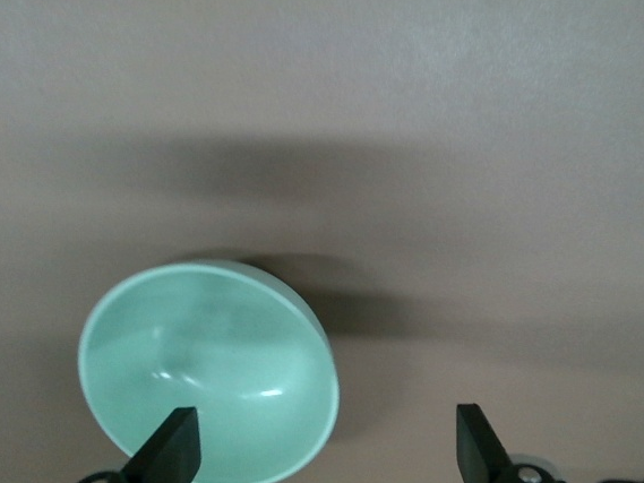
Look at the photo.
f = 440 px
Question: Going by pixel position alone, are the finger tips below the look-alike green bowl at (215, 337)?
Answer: yes

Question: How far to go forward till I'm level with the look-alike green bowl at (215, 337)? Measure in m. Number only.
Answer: 0.111

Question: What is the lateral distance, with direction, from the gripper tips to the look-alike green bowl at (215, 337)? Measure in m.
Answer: 0.078 to the left

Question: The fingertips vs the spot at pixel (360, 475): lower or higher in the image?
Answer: higher

